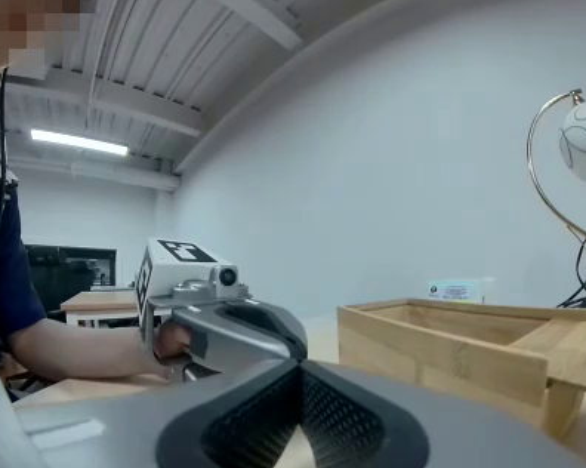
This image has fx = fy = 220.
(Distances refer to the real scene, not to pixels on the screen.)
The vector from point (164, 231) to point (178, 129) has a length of 1.72m.
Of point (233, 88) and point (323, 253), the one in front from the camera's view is point (323, 253).
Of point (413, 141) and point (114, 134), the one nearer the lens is point (413, 141).
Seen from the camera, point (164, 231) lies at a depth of 3.48m.
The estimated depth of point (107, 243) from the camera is 3.18m.
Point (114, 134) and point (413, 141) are 3.98m apart.
